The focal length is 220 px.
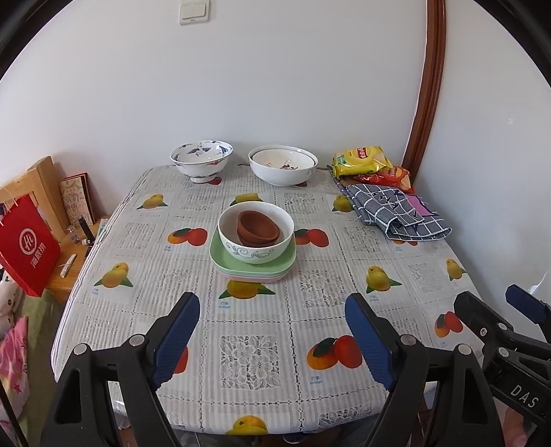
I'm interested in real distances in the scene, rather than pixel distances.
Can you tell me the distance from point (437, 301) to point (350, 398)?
269mm

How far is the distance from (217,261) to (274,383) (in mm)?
200

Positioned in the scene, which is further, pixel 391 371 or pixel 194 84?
pixel 194 84

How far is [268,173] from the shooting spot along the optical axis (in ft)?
1.797

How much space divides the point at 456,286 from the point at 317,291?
0.347 m

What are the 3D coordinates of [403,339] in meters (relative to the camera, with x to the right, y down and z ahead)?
(0.054, 0.047, 0.071)

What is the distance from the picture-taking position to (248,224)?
0.362 metres

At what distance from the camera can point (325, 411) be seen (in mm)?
194

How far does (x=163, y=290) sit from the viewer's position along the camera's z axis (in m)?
0.314

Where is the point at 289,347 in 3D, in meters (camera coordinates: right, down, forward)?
(0.019, 0.169, 0.266)

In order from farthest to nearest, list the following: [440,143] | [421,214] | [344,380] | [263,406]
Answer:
[440,143]
[421,214]
[344,380]
[263,406]

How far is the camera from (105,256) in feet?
1.135

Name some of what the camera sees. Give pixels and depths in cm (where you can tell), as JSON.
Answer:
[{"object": "white bowl", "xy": [256, 232], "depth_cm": 36.2}, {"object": "blue-patterned footed bowl", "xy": [201, 162]}]

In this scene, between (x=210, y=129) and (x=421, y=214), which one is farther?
(x=210, y=129)

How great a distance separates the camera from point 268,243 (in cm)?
34.3

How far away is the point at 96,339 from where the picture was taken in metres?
0.217

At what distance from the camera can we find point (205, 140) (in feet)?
2.102

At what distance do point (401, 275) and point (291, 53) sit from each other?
2.168 ft
